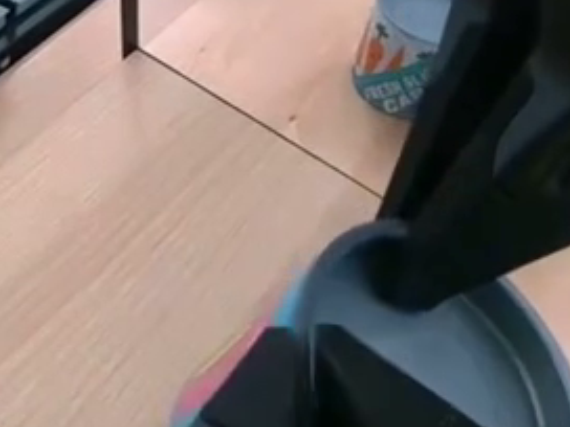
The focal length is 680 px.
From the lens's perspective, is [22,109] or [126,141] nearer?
[126,141]

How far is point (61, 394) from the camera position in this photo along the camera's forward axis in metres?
0.234

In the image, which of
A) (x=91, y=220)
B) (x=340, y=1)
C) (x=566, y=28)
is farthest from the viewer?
(x=340, y=1)

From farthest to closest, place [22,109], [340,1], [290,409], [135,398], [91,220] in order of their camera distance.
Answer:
1. [340,1]
2. [22,109]
3. [91,220]
4. [135,398]
5. [290,409]

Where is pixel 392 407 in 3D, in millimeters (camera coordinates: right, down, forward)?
(12, 22, 75)

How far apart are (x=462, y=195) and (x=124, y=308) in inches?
6.72

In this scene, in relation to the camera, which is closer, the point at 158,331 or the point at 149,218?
the point at 158,331

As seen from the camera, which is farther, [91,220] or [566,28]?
[91,220]

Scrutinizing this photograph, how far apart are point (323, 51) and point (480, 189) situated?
316 mm

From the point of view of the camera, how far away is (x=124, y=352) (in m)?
0.247

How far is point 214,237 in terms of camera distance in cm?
27.9

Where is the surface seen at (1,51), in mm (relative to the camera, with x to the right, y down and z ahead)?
(-162, -92, 377)

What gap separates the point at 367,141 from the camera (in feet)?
1.255

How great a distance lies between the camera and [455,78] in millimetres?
125

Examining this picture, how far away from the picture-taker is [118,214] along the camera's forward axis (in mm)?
278

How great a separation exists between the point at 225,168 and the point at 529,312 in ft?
0.599

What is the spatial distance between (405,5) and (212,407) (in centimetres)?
33.1

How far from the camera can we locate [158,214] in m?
0.281

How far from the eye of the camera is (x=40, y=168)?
286 millimetres

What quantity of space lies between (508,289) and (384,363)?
2.41 inches

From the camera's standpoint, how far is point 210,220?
0.931 ft

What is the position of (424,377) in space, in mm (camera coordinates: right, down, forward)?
(26, 32, 129)

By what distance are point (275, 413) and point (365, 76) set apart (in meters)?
0.338
